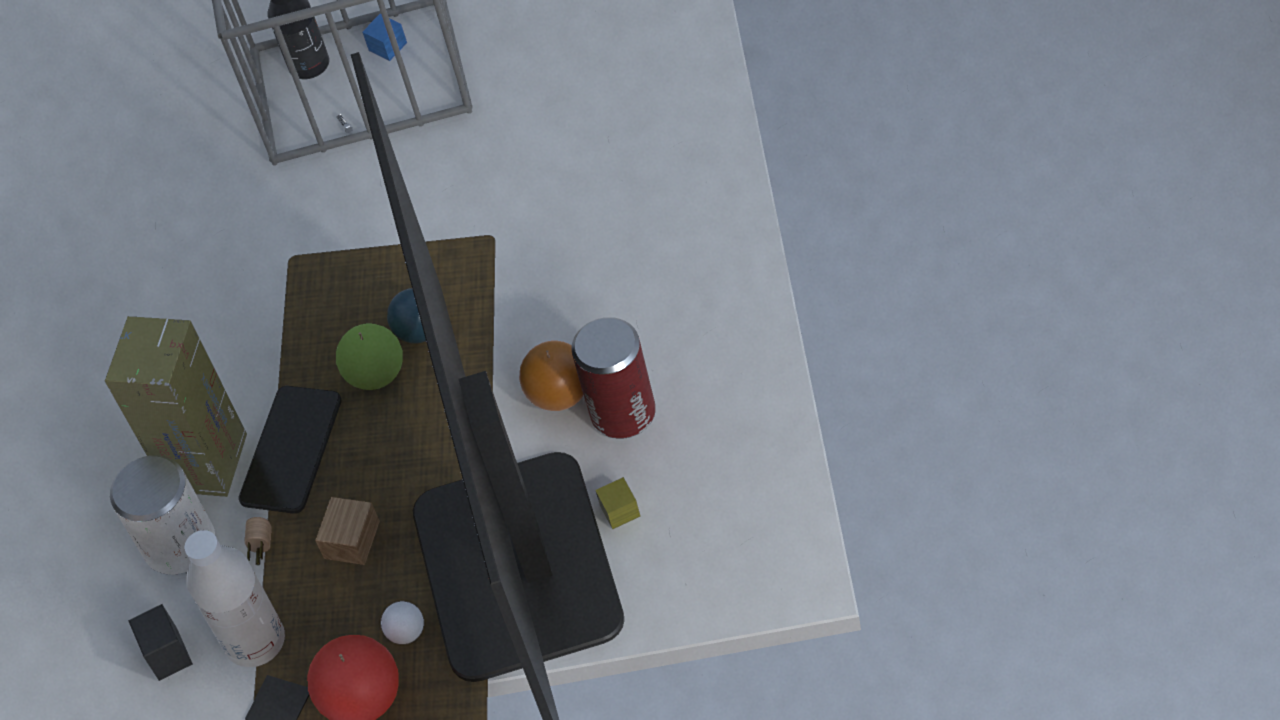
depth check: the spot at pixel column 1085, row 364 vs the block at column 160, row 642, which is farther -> The spot at pixel column 1085, row 364.
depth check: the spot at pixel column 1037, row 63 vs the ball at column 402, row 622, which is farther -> The spot at pixel column 1037, row 63.
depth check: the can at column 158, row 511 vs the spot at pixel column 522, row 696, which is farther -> The spot at pixel column 522, row 696.
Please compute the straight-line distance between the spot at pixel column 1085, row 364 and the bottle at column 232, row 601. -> 5.2 ft.
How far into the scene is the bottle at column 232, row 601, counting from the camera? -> 7.3 ft.
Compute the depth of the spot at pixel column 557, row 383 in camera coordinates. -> 7.9 ft.
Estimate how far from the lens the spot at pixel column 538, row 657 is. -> 6.9 ft.
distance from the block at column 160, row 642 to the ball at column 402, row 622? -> 0.8 ft.
